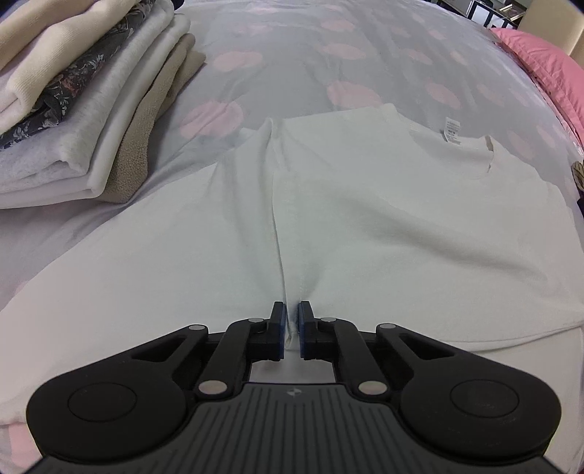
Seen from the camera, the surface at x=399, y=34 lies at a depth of 46 cm.
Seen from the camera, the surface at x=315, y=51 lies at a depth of 36 cm.
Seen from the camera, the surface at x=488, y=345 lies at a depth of 18 cm.
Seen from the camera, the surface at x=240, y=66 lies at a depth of 32 cm.
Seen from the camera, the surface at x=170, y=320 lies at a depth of 18 cm.
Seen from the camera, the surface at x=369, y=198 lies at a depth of 21 cm.
